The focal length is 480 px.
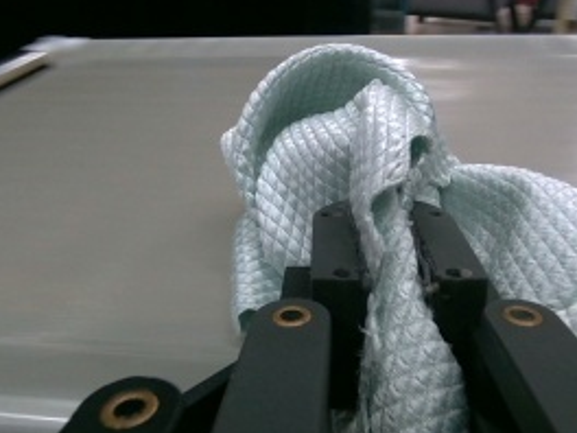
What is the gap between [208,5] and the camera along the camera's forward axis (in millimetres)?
1374

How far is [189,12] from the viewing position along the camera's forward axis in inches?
53.61

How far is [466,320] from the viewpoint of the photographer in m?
0.073

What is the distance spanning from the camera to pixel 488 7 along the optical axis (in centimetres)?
300.9
